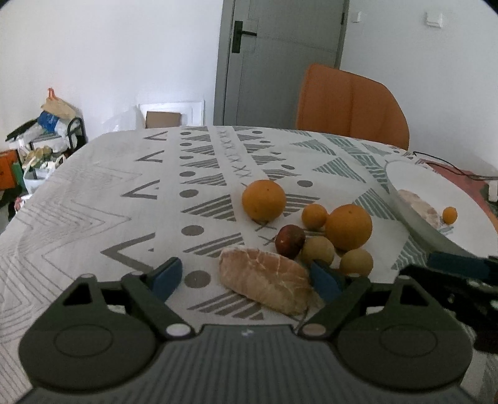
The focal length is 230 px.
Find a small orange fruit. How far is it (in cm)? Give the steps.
Pixel: (313, 216)
Endpoints: (309, 229), (318, 204)
Apparent span = √((318 - 309)² + (229 - 204)²) = 27 px
Physical span ≈ 2.4 cm
Depth = focal length × physical span / apparent span = 230 × 2.4 / 27 = 20.4 cm
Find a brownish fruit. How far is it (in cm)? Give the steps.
Pixel: (291, 237)
Endpoints: (277, 234), (302, 247)
Apparent span = √((302 - 277)² + (247 - 234)²) = 28 px
Physical span ≈ 2.0 cm
Depth = focal length × physical span / apparent span = 230 × 2.0 / 28 = 16.4 cm
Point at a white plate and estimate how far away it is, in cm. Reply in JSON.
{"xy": [415, 180], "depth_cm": 27.6}
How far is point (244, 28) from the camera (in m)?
1.14
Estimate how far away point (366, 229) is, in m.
0.17
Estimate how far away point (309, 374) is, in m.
0.04
